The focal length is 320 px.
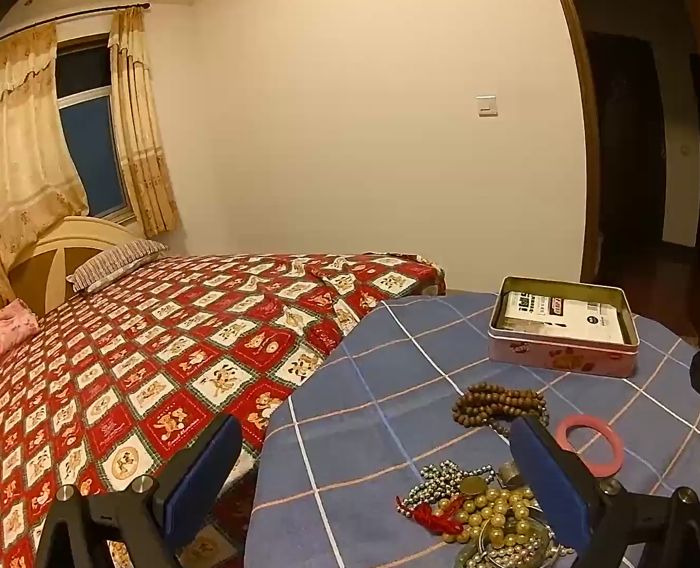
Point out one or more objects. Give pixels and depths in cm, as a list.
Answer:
- red patterned cover (136, 381): 44.7 cm

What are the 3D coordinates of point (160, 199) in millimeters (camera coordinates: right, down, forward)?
(-1276, -599, 1855)

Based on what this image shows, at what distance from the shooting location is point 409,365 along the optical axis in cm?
38.2

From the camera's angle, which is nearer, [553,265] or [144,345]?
[144,345]

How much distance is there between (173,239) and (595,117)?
8.491 feet

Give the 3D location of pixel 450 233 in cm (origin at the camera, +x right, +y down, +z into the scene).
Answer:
(48.9, -25.8, 152.7)

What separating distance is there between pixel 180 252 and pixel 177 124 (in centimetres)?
96.2

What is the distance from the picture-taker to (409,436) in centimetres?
28.2

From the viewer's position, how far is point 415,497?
8.40 inches

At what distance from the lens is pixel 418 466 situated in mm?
248

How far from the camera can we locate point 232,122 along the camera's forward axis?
6.322ft

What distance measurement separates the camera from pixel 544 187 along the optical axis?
1.190 m

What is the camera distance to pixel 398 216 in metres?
1.640

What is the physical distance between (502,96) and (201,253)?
2225 millimetres

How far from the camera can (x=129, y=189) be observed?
1.675 m

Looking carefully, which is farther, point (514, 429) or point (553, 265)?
point (553, 265)

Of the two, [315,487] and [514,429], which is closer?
[514,429]

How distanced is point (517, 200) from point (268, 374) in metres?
1.321
